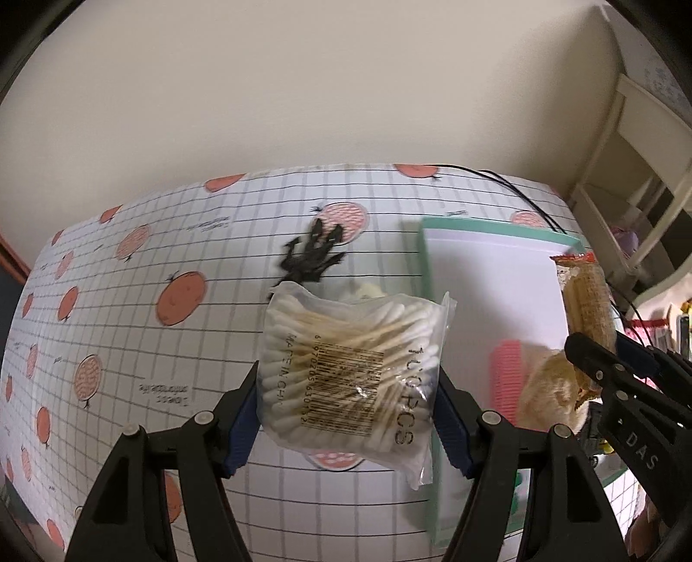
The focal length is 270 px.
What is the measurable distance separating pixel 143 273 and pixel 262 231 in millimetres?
176

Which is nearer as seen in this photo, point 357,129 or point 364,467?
point 364,467

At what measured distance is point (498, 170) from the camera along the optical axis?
14.57 inches

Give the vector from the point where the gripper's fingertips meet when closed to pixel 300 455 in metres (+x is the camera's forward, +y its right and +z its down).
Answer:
(0.048, -0.034, 0.088)

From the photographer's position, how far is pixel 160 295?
256 mm

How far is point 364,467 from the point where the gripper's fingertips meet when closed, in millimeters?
104

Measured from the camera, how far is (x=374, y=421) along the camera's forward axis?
87 mm

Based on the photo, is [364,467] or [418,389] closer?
[418,389]

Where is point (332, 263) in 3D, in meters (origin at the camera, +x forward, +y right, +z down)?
(0.244, -0.012, -0.032)

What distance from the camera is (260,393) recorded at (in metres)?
0.09

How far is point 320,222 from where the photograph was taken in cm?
26.2

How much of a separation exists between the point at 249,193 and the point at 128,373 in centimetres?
27.6

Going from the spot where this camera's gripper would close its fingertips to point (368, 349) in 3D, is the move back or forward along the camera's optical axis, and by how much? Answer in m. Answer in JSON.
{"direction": "back", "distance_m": 0.034}

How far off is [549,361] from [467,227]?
163mm

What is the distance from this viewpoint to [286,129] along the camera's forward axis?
0.34 m

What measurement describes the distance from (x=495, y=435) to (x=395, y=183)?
12.86 inches

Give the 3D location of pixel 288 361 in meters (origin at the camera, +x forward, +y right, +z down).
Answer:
(0.095, -0.021, 0.024)

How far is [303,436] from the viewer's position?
0.282ft

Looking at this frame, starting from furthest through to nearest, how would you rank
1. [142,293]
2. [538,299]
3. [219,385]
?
[142,293] > [538,299] > [219,385]

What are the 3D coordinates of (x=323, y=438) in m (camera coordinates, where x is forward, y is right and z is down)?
(0.085, -0.008, 0.050)

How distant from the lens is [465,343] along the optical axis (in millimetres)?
214

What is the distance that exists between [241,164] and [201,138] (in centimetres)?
8.7

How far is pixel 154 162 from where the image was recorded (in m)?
0.35

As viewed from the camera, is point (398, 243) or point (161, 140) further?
point (161, 140)

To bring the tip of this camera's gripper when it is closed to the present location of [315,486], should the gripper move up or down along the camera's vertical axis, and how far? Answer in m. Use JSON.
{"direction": "down", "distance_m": 0.110}

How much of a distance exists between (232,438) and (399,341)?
68 millimetres

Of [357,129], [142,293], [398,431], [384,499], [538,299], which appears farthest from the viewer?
[357,129]
